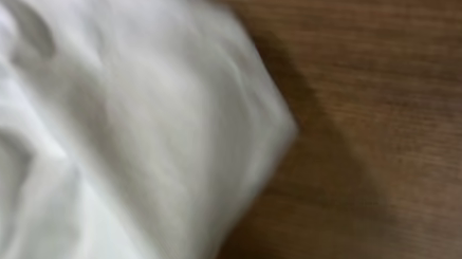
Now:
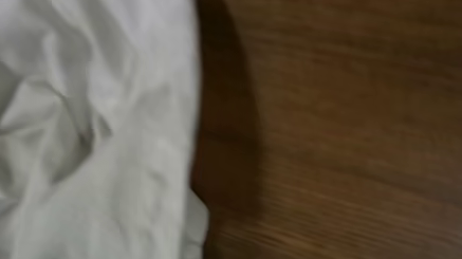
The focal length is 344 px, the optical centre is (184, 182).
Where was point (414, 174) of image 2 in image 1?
[313, 186]
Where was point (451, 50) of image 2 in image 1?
[335, 55]
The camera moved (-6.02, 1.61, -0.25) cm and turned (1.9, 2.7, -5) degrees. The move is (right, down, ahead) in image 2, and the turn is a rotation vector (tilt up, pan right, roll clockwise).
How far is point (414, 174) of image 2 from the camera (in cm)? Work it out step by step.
In image 1: (313, 186)
Lens distortion: small
Corrected for the turn = (313, 186) rotated by (-1.9, -2.7, 5) degrees = (294, 208)
Parallax in x = 294 − 414 = -120 px
Pixels from centre = 294 − 184 = 110 px
Depth = (focal length × move right − pixels from centre × move ahead) ÷ parallax = (344 × (-6.02) − 110 × (-0.25)) ÷ (-120) = (-2070.88 − (-27.5)) ÷ (-120) = -2043.38 ÷ (-120) = 17.0 cm
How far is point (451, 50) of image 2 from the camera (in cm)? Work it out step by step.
In image 1: (335, 55)
Lens distortion: too large to triangulate
Depth ≈ 15.7 cm
